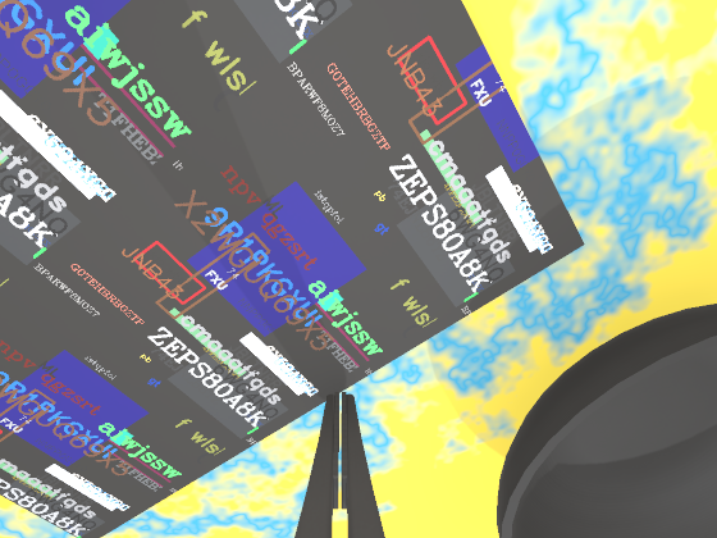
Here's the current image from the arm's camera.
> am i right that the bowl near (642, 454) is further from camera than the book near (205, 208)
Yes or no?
yes
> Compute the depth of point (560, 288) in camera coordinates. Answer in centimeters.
Roughly 14.4 centimeters from the viewpoint.
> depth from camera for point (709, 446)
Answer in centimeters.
The depth is 18.1 centimeters.
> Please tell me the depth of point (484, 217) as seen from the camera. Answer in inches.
Looks like 4.7 inches.
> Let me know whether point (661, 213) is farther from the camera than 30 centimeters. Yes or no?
no
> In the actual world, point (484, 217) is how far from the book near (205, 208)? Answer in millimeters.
~66 millimeters
